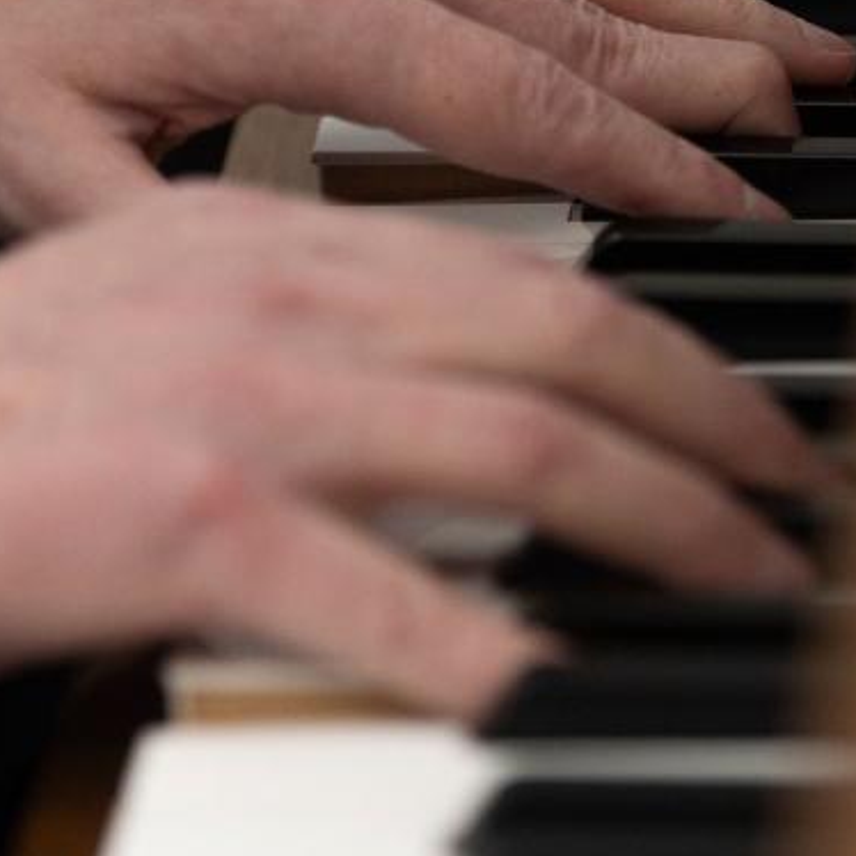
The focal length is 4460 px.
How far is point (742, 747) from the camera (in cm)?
75.6
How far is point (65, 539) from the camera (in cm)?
78.0
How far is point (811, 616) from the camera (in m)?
0.787
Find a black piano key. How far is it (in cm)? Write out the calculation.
Position in the image: (607, 577)
Endpoints: (497, 582), (850, 518)
Size in the image = sqrt((850 - 497)^2 + (582 - 518)^2) = 359 px
True size ≈ 6.5 cm
Distance = focal length * true size / size in the image = 4460 * 6.5 / 359 = 80.8 cm
